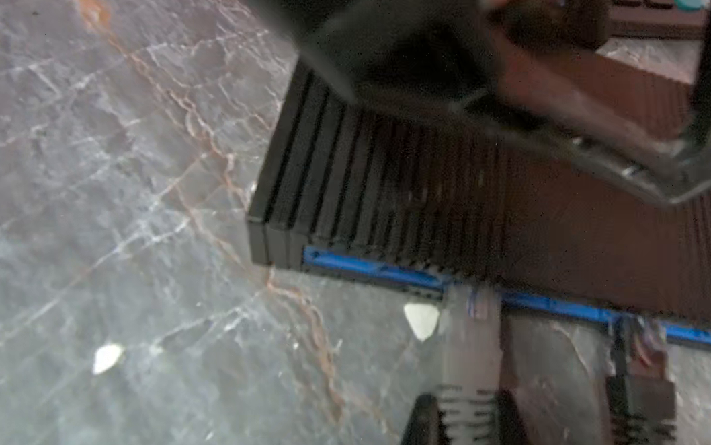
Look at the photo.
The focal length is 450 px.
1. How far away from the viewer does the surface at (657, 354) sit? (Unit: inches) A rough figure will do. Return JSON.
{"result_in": 4}
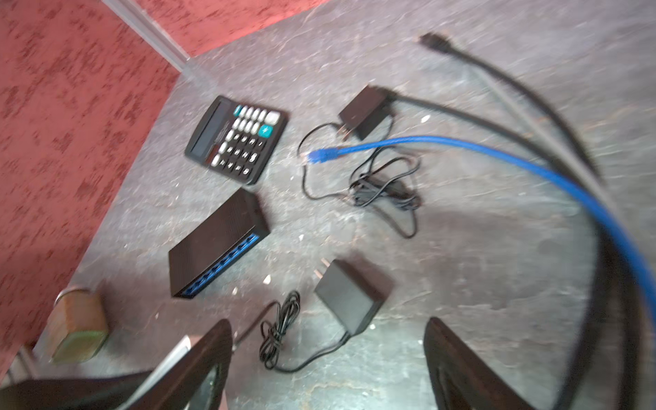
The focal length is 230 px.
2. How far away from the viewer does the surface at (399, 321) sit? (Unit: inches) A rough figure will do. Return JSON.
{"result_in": 8}
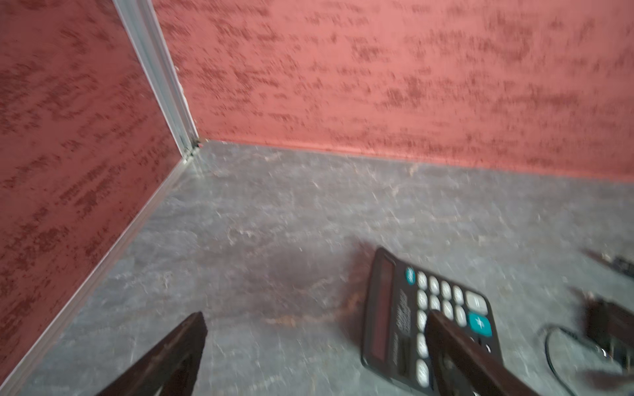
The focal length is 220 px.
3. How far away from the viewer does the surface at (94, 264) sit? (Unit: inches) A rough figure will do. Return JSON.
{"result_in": 13}
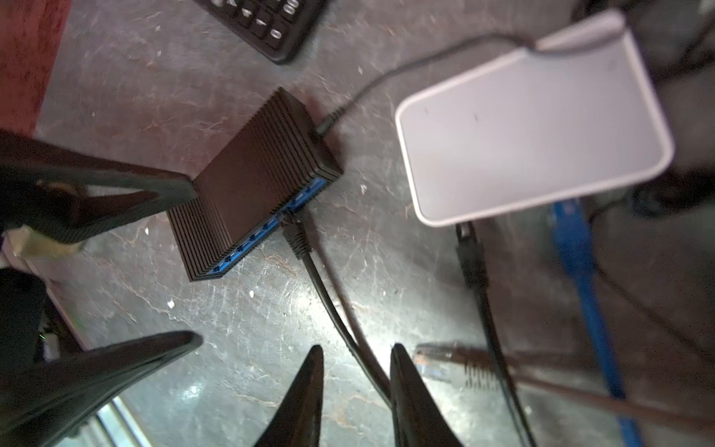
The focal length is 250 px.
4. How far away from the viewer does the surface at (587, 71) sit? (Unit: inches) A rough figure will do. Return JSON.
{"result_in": 4}
